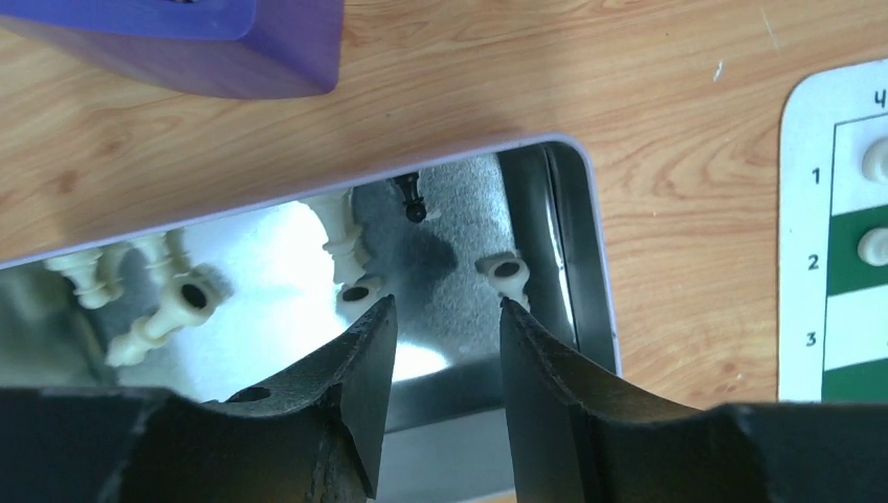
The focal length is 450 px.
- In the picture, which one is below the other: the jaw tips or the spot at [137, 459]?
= The spot at [137, 459].
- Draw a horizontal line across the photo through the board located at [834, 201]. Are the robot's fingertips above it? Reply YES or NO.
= NO.
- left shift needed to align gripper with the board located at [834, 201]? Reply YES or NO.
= NO.
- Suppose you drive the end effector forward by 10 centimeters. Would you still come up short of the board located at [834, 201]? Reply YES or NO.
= NO.
